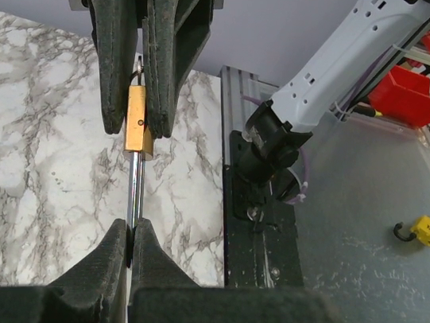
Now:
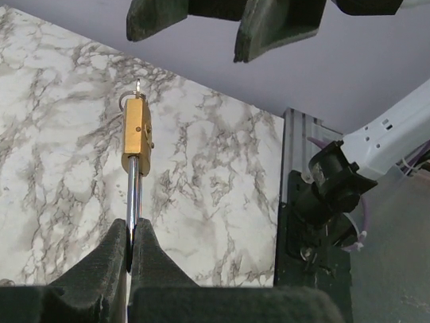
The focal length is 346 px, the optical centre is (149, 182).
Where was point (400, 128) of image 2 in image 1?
[322, 81]
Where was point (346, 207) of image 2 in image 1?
[287, 163]
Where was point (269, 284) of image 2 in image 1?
[220, 250]
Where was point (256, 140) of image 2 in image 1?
[194, 104]
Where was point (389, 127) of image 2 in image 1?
[311, 81]
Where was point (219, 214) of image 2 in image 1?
[164, 187]
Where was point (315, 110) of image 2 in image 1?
[251, 65]
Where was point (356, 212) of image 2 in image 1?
[297, 165]
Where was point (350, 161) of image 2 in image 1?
[282, 120]
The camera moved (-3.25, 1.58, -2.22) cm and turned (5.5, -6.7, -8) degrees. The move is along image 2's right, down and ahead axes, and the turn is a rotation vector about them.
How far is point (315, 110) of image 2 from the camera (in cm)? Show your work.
Same point in image 1: (251, 65)
Lens distortion: small
With the camera's turn undone = (251, 65) rotated by (-5.5, 6.7, 8) degrees = (307, 115)
Shift in x = 307 − 315 = -8 px, too small to triangulate
Estimated depth ≈ 79.4 cm
